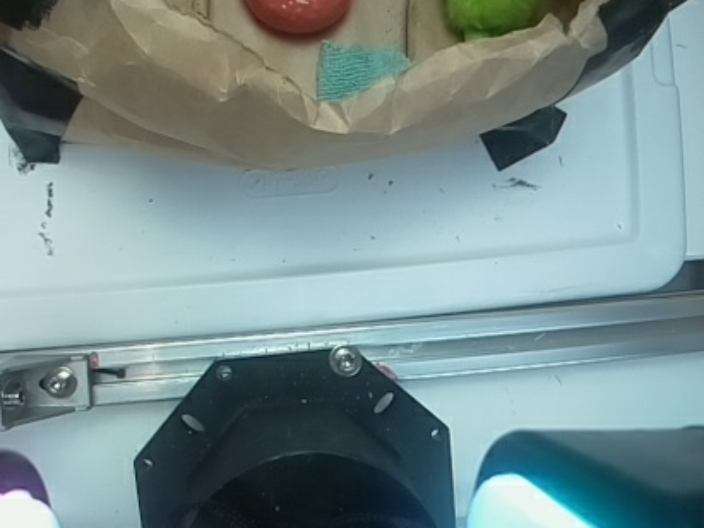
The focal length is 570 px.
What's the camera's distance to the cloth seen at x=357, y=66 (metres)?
About 0.289 metres

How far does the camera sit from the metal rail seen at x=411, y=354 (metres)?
About 0.292 metres

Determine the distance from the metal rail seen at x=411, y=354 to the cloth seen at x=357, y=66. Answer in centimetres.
About 14.6 centimetres

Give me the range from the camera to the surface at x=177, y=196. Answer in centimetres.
About 28.0 centimetres

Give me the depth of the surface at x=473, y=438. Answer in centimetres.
About 29.6 centimetres

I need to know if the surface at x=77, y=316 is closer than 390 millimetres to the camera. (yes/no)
Yes

